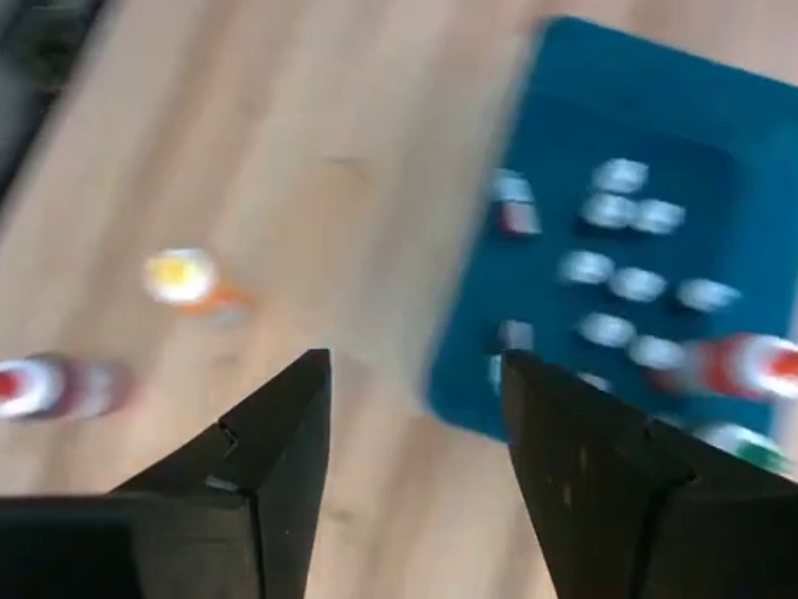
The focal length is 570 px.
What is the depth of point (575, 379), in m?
0.090
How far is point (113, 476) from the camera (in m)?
0.351
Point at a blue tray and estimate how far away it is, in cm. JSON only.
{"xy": [628, 98], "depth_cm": 38.4}
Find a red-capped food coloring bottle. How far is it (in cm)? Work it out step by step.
Position in the image: (39, 388)
Edge pixels: (45, 355), (45, 417)
Size in pixels = 417 − 355 = 62 px
Actual size ≈ 3.1 cm
Depth = focal length × actual size / size in pixels = 570 × 3.1 / 62 = 28.5 cm
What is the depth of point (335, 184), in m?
0.388
